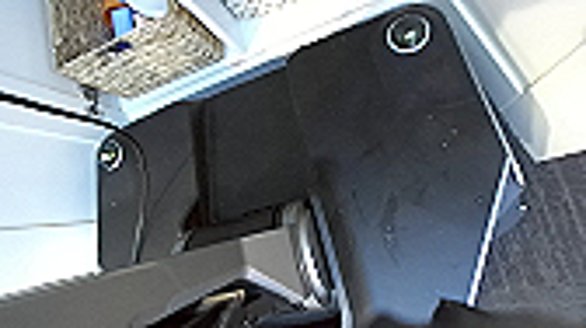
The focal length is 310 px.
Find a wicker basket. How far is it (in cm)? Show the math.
Position in the image: (123, 64)
Edges: (54, 48), (221, 48)
Apparent size = 221 - 54 = 167 px
Physical size ~ 36.0 cm
Distance from the camera = focal length * physical size / apparent size = 310 * 36.0 / 167 = 66.8 cm
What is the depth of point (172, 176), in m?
0.510
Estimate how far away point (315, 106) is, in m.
0.442
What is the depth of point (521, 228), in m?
0.577
